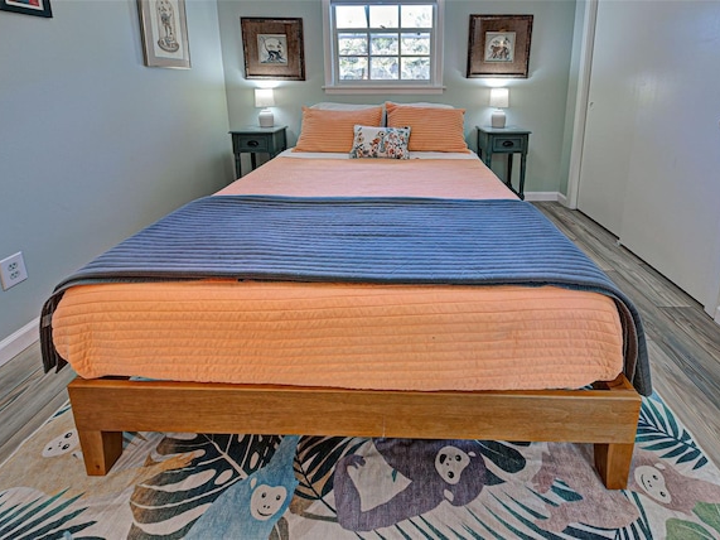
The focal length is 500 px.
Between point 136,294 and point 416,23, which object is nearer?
point 136,294

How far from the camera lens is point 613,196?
356cm

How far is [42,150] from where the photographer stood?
2312 mm

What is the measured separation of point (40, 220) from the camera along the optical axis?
231 centimetres

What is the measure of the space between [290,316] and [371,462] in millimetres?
563

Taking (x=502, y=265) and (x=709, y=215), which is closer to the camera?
(x=502, y=265)

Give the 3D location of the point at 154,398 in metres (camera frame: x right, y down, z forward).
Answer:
(-0.57, 0.35, 1.41)

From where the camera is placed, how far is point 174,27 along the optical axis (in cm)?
351

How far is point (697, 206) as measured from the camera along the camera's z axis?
2516 mm

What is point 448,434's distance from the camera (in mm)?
1396

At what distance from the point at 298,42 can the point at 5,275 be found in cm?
298

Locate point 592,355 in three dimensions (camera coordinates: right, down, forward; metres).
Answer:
(0.61, 0.22, 1.32)

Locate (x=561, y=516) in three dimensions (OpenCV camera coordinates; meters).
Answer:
(0.54, 0.67, 1.35)

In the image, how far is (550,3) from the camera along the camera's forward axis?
13.3 feet

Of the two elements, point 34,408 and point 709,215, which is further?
point 709,215

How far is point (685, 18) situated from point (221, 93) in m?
3.38

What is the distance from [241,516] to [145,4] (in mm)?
3061

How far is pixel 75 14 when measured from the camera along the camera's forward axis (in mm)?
2521

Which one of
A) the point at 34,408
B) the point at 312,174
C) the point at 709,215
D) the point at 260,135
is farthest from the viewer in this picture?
the point at 260,135

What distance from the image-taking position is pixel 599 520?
133 cm

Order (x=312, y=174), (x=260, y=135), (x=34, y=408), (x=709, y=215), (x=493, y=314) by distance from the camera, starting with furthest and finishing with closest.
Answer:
1. (x=260, y=135)
2. (x=312, y=174)
3. (x=709, y=215)
4. (x=34, y=408)
5. (x=493, y=314)

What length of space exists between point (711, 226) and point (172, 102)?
11.0 feet

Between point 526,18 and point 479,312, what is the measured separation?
367 centimetres
